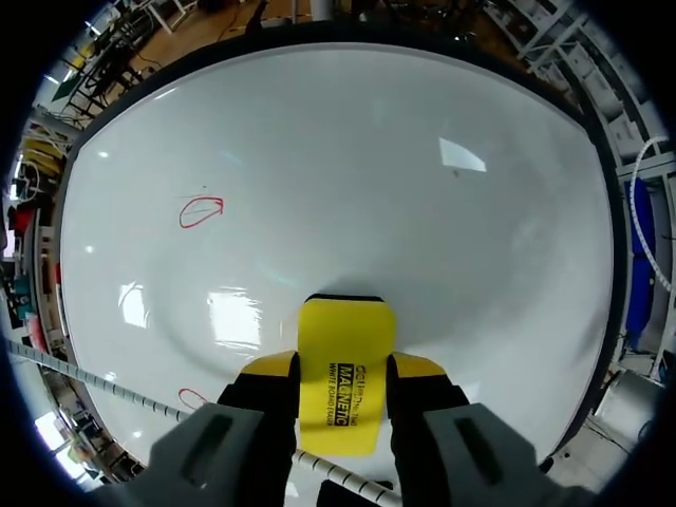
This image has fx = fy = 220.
What's the distance from my viewpoint to the eraser seen at (348, 338)? Use a full sentence.
The eraser seen at (348, 338) has a depth from the camera of 0.097 m.
What depth does the camera see point (212, 121) at? Tell me briefly.
Point (212, 121) appears at a camera distance of 0.130 m.
point (359, 421) further from lens than point (232, 249)
(yes/no)
no
Range to point (306, 423)? Tell me briefly.
The camera's distance to point (306, 423) comes out to 0.092 m.
